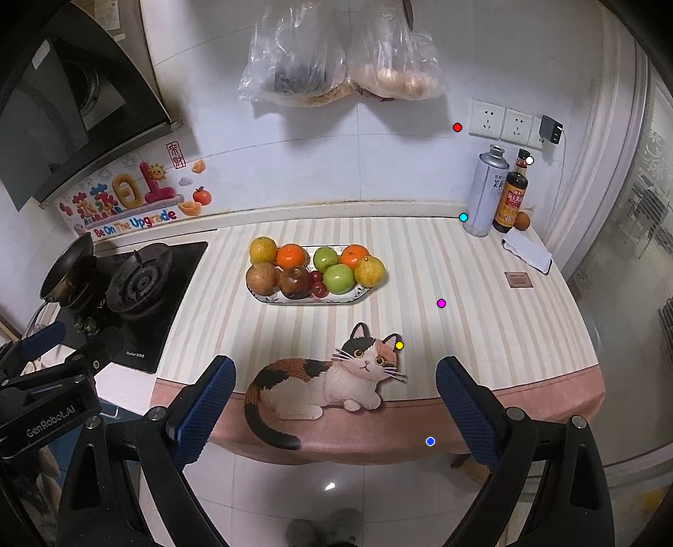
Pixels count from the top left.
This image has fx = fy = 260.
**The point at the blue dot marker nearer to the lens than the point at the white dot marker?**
yes

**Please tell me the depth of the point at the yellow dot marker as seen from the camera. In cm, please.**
approx. 45.0 centimetres

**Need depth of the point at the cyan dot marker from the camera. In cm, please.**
approx. 66.1 centimetres

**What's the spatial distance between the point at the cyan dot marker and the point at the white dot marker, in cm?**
approx. 27.2 centimetres

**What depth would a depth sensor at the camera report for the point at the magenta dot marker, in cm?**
approx. 49.6 centimetres

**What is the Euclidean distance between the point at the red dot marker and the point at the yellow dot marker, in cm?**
approx. 50.3 centimetres

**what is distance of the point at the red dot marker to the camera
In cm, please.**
approx. 46.9 centimetres

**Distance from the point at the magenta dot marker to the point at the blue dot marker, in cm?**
approx. 27.2 centimetres

